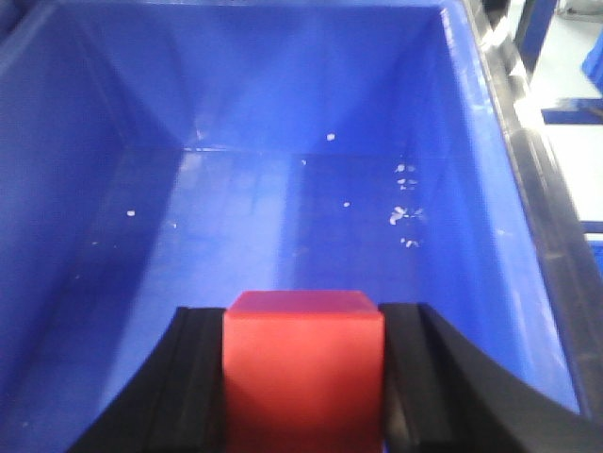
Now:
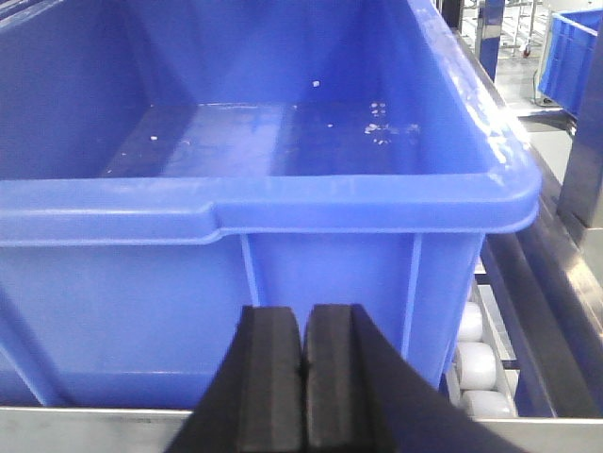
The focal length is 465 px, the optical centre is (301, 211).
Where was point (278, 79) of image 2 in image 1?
[284, 129]
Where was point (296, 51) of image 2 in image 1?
[308, 101]
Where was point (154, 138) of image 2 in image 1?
[131, 213]
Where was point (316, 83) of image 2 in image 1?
[330, 136]
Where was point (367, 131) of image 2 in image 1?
[393, 220]
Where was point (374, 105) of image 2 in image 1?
[401, 168]
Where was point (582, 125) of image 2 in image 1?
out of view
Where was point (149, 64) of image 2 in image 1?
[120, 105]
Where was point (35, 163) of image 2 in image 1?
out of view
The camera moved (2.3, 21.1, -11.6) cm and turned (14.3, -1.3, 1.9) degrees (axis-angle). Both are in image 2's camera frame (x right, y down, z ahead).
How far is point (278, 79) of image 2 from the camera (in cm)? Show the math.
Match in image 1: (284, 129)
Lens distortion: small
Without the rotation = (284, 129) rotated by (-14.3, 1.3, -1.9) degrees = (294, 246)
Shift in y = 246 - 79 = 167 px
Pixels from centre = 246 - 211 = 35 px
Depth = (focal length × move down - pixels from centre × move ahead) / shift = (465 × 21.1 - 35 × (-11.6)) / 167 = (9811.5 - (-406)) / 167 = 10217.5 / 167 = 61.2 cm
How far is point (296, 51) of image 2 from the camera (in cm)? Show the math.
Match in image 1: (308, 101)
Lens distortion: small
Without the rotation = (308, 101) rotated by (-14.3, 1.3, -1.9) degrees = (317, 219)
Shift in y = 219 - 51 = 168 px
Pixels from centre = 219 - 211 = 8 px
Depth = (focal length × move down - pixels from centre × move ahead) / shift = (465 × 21.1 - 8 × (-11.6)) / 168 = (9811.5 - (-92.8)) / 168 = 9904.3 / 168 = 59.0 cm
